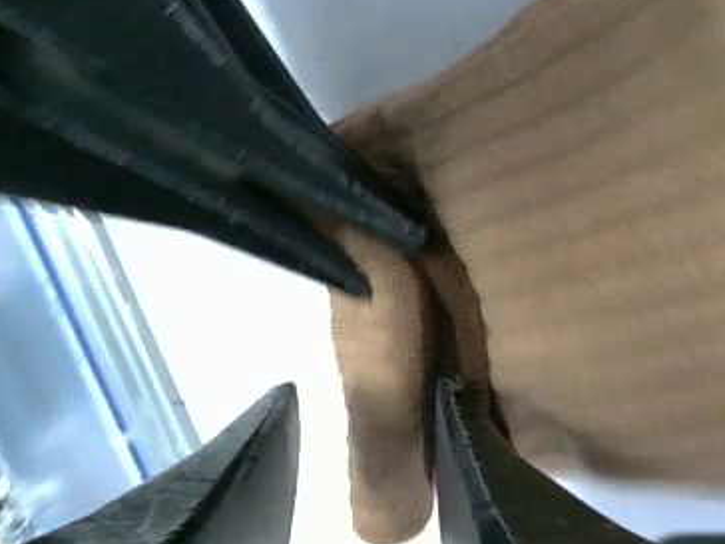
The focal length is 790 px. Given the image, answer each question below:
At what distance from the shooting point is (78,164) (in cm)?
10.6

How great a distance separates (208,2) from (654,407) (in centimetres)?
10.3

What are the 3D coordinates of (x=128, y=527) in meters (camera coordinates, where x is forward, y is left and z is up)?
(0.083, 0.025, -0.027)

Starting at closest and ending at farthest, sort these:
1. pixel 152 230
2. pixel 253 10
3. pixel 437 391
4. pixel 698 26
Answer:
pixel 698 26 → pixel 437 391 → pixel 253 10 → pixel 152 230

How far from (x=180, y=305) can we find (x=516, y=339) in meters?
0.161

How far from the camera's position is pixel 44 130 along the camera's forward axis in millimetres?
101

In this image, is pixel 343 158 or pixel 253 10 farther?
pixel 253 10

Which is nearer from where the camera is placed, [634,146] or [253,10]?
[634,146]

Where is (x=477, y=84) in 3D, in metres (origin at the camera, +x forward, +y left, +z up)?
(0.126, -0.018, 0.030)

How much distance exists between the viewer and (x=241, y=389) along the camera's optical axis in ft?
0.844

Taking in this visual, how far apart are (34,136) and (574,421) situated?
9.6 centimetres

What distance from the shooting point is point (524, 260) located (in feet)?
0.434

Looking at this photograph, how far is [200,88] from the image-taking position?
0.107m

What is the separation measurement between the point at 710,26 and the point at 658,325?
43mm

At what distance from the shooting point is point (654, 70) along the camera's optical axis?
10.6 cm

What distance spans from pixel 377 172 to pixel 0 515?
0.853 metres

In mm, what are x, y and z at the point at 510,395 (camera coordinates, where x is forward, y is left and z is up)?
(146, -28, -23)

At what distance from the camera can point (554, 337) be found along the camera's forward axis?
0.133m

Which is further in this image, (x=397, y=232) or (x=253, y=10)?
(x=253, y=10)

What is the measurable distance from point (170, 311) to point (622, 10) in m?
0.210

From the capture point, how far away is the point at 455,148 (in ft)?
0.439

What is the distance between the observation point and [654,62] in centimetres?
10.6

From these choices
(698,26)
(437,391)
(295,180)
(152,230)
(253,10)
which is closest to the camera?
(698,26)
